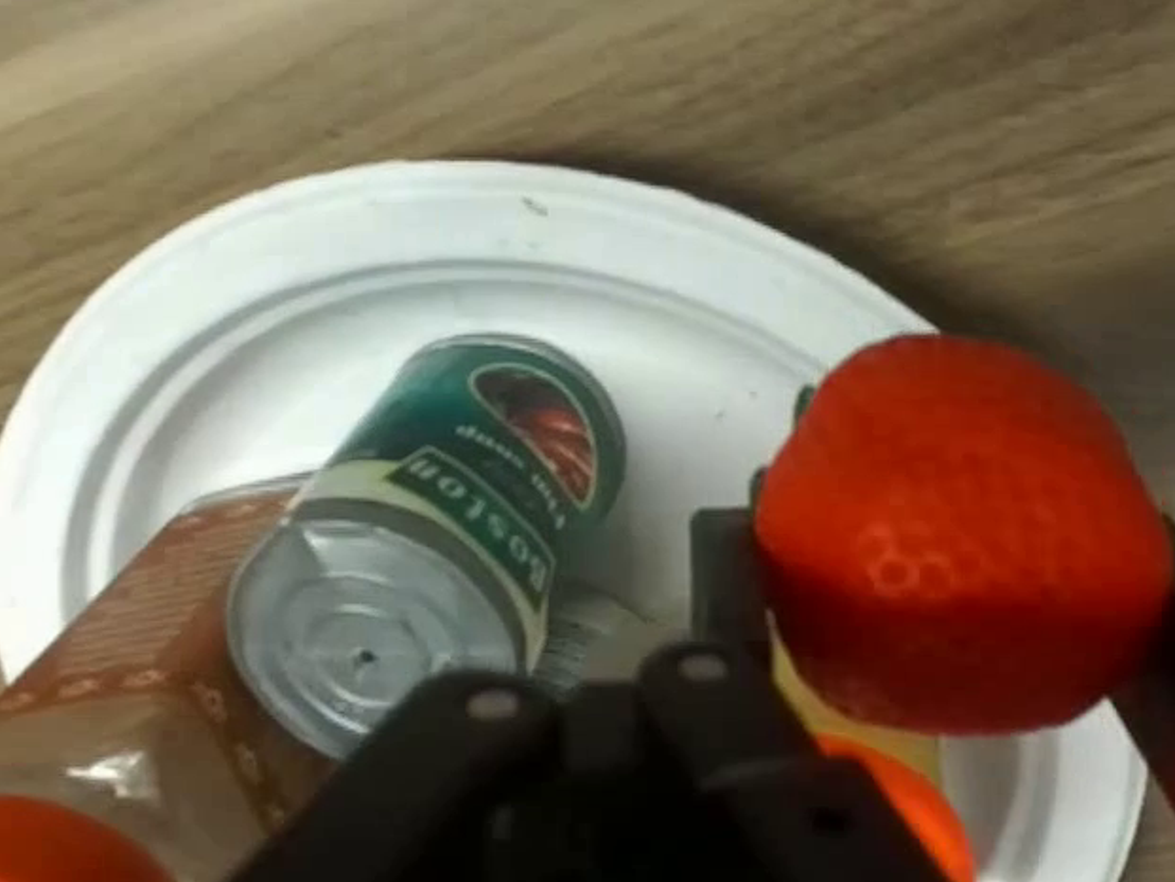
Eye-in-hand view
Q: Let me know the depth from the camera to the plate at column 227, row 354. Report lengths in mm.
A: About 242 millimetres.
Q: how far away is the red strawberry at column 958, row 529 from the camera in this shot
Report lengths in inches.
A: 5.5 inches or so.
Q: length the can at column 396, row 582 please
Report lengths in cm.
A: Estimated 7.8 centimetres.
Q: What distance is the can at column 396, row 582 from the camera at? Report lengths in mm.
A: The camera is 190 millimetres from the can at column 396, row 582.
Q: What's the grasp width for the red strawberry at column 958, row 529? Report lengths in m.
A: 0.043 metres or so.
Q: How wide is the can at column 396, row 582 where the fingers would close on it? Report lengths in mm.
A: Just about 40 millimetres.
